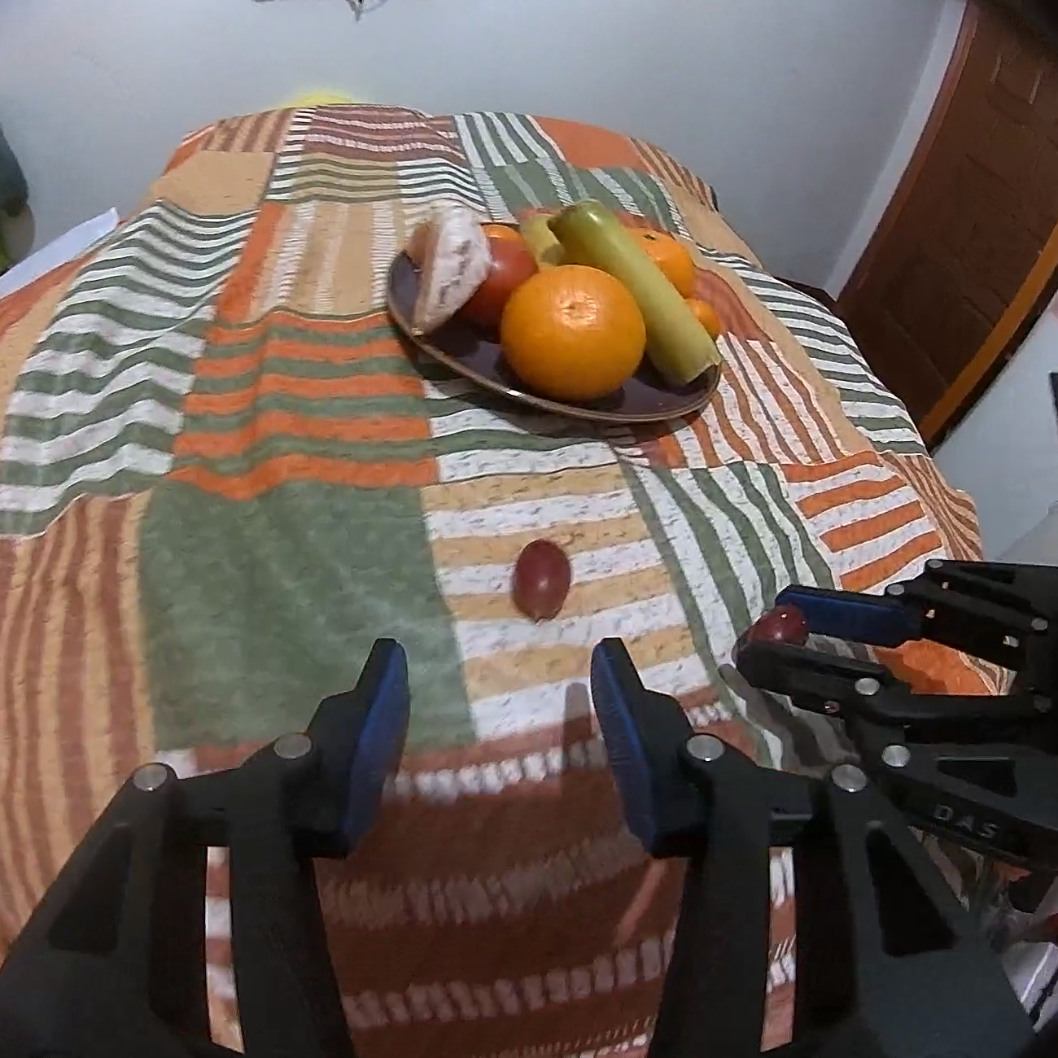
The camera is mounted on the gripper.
If claim one is that the large orange at (570, 328) is narrower than the small dark red grape at (543, 574) and claim two is that the large orange at (570, 328) is wider than the small dark red grape at (543, 574), which is mistaken, claim one or claim two? claim one
If the large orange at (570, 328) were tagged 'small' and the small dark red grape at (543, 574) tagged 'large', would the tags be wrong? yes
